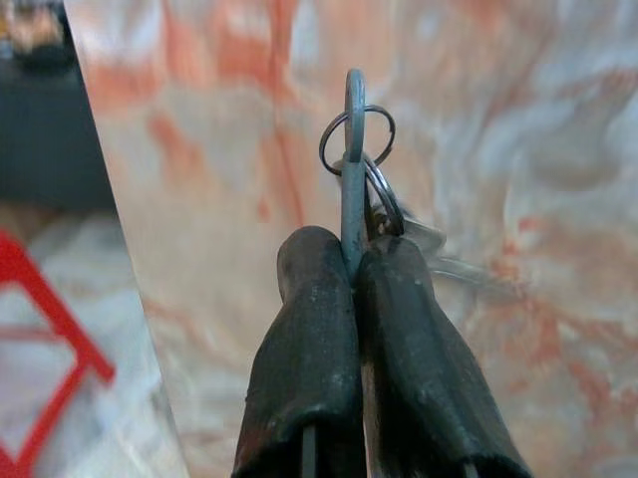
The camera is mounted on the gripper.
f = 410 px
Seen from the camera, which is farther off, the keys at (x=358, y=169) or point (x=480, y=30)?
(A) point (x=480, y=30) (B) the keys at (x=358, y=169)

(A) point (x=480, y=30)

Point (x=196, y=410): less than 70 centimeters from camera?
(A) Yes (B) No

(A) Yes

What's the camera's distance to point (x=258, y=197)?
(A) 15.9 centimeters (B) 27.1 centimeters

(B) 27.1 centimeters

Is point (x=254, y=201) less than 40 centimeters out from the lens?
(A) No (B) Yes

(B) Yes

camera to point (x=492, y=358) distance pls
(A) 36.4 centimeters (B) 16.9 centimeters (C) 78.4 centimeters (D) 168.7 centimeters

(A) 36.4 centimeters

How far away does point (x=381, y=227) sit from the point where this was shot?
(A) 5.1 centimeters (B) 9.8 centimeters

(B) 9.8 centimeters

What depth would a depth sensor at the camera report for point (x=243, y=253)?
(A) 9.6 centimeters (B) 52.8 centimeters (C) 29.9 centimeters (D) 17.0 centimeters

(C) 29.9 centimeters

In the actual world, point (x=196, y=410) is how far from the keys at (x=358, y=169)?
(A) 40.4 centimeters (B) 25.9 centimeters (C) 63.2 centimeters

(A) 40.4 centimeters

